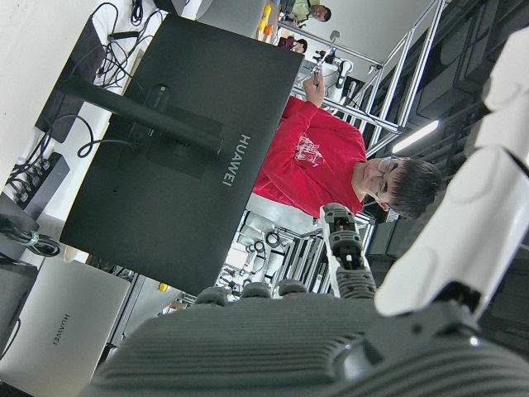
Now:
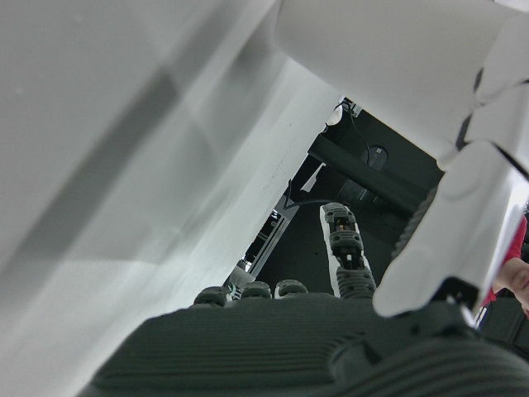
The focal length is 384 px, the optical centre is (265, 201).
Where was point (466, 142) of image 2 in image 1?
on the gripper
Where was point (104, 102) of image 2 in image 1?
out of view
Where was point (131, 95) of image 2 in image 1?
out of view
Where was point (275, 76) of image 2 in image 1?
out of view
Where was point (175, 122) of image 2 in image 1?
out of view
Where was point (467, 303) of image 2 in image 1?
on the gripper
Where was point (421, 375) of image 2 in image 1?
on the gripper
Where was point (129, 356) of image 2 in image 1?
on the gripper
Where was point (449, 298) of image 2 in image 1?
on the gripper
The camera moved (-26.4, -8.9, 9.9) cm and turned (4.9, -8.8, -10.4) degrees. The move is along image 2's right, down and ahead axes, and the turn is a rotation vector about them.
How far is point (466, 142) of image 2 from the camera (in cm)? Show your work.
Match in image 1: it moves with the camera, so can't triangulate
Depth by eye: about 9.0 cm
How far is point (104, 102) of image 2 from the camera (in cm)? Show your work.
Match in image 1: out of view, so can't triangulate
Depth by eye: about 10.5 cm
